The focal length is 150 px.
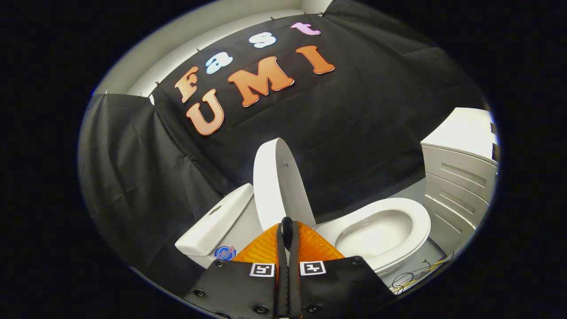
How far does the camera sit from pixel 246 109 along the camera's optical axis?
84.6cm

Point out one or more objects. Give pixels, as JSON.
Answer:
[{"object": "tank", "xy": [212, 221]}, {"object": "toilet lid", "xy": [276, 181]}, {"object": "white cabinet", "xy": [456, 177]}]

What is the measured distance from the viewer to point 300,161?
930 mm

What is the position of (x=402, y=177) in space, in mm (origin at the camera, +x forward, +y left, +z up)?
(893, -924, -108)

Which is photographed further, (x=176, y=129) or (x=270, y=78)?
(x=176, y=129)

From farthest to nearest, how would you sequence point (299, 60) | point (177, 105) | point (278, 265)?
point (177, 105) → point (299, 60) → point (278, 265)

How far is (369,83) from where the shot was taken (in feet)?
2.359

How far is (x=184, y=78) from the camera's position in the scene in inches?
32.46

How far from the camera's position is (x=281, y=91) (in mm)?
788

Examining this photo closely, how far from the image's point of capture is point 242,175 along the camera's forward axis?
104.8 centimetres

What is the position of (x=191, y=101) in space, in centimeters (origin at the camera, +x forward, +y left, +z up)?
(87.3, 77.8, 59.9)

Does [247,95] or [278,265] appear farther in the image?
[247,95]

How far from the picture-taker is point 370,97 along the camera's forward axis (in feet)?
2.456

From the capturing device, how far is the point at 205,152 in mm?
1041

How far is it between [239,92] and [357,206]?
1.289 m

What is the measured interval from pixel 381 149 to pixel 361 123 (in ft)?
0.847

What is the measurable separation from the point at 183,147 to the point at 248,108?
699mm

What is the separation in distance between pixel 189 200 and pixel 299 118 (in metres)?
0.996
